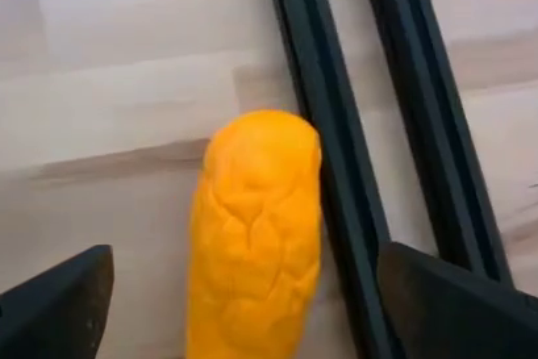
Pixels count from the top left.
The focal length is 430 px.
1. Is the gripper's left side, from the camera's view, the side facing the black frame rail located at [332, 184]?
no
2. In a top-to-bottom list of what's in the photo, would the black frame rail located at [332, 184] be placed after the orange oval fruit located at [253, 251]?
no
